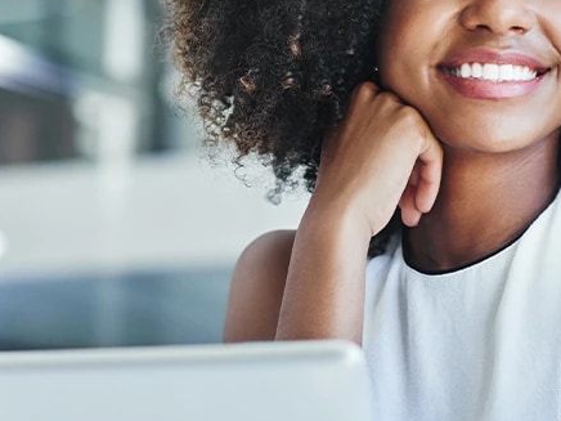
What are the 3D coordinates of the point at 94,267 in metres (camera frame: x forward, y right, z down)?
(3.14, -0.35, 0.11)

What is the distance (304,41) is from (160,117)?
1.76 m

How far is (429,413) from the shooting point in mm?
1230

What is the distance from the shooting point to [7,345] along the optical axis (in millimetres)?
3149

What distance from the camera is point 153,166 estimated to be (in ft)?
10.1

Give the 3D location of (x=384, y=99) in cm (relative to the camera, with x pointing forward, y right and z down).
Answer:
(129, 8, -9)

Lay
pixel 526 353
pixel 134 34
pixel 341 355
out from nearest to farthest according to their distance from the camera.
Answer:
pixel 341 355, pixel 526 353, pixel 134 34

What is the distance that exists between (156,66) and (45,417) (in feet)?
7.79

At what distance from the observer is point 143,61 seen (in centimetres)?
313

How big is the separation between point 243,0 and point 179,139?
165 centimetres

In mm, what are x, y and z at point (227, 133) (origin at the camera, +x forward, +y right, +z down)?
(1473, -47, -69)

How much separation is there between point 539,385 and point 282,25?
1.21 ft

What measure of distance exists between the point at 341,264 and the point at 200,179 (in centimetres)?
180

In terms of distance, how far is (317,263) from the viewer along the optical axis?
119 cm

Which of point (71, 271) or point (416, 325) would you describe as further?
point (71, 271)

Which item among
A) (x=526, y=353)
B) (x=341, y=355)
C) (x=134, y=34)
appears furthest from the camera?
(x=134, y=34)

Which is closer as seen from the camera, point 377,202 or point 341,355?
point 341,355

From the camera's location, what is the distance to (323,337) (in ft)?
3.77

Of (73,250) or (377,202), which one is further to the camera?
(73,250)

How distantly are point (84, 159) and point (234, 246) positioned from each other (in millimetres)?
418

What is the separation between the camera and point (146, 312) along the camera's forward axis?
3.05 meters

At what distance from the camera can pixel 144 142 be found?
3.10 m

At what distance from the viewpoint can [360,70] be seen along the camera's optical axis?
1352 mm
